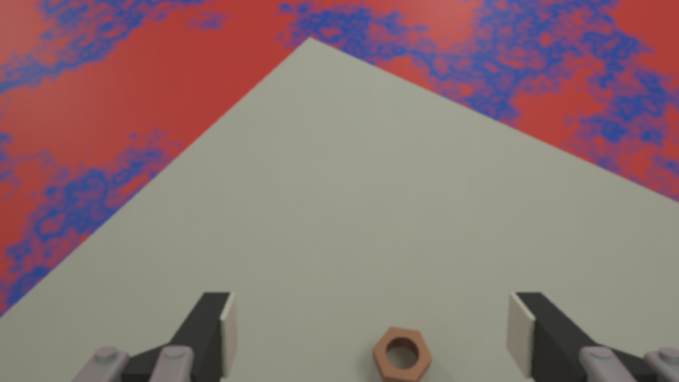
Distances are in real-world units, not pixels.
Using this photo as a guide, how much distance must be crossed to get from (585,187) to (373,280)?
0.361 feet

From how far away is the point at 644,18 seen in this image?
341 mm

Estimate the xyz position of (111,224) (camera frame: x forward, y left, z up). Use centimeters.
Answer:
(26.8, 10.6, -1.5)

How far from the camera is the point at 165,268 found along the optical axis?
253mm

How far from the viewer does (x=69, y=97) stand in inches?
12.57

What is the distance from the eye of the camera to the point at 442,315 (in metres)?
0.237

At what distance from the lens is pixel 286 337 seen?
23.4 centimetres

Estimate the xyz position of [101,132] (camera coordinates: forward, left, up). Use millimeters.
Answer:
(303, 126, 31)

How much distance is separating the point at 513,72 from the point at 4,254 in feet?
0.893

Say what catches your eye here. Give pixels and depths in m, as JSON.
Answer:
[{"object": "nut", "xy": [406, 341], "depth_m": 0.225}]

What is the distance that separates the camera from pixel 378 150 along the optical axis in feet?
0.946

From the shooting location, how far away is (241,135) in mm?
297

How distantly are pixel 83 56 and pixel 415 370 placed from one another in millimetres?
263

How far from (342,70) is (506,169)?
4.18 inches

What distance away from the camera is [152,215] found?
0.885 feet
